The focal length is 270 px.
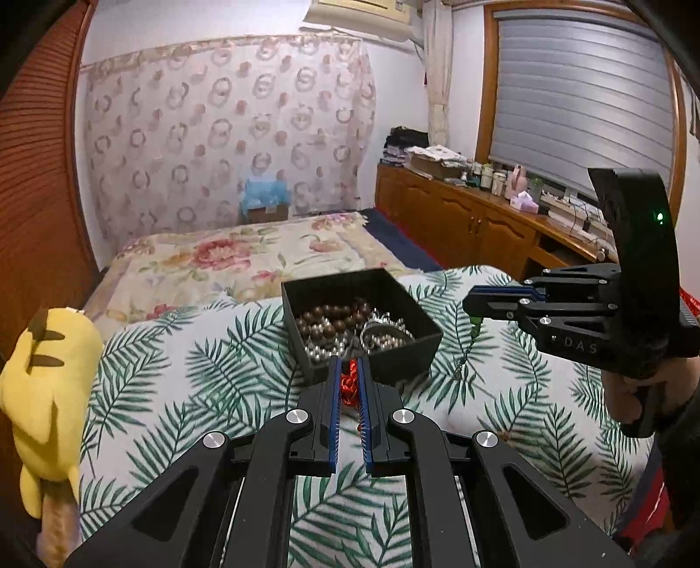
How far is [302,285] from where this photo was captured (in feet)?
0.98

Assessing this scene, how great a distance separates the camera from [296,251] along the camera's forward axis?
1.12m

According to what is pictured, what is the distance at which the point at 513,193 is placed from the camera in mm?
1340

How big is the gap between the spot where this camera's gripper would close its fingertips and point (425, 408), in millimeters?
145

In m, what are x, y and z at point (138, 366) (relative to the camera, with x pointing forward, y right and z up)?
(0.233, -0.245, -0.080)

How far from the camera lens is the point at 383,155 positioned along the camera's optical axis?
2138mm

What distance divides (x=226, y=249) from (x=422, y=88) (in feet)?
7.23

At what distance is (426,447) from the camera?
0.07 meters

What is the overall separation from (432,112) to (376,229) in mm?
1338

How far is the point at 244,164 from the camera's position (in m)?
1.73

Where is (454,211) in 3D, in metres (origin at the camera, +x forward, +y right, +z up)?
(1.562, 0.662, 0.546)

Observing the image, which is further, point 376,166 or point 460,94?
point 376,166

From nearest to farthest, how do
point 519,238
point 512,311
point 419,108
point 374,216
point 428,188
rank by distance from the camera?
point 512,311 < point 519,238 < point 374,216 < point 428,188 < point 419,108

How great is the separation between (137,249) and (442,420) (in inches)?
53.99

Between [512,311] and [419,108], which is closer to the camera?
[512,311]

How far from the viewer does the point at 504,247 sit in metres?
1.28

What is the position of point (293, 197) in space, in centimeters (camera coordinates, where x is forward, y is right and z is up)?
(202.4, -45.1, 80.0)

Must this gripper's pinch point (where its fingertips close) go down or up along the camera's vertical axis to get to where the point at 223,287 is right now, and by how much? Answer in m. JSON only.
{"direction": "up", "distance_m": 0.068}

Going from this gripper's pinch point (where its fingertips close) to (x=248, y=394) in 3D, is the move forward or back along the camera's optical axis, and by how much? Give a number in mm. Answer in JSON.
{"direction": "forward", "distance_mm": 102}

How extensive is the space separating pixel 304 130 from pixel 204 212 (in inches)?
39.08

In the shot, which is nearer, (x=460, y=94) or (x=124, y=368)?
(x=124, y=368)

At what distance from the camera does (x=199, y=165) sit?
1.56 m

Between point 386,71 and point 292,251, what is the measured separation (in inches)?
74.58

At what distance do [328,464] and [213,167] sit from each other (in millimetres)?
2098

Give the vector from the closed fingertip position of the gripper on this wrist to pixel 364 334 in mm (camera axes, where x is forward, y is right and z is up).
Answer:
(151, 15, -4)

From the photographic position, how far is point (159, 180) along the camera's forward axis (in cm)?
145.5

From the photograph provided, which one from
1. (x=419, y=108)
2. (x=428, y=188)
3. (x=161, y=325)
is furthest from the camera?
(x=419, y=108)
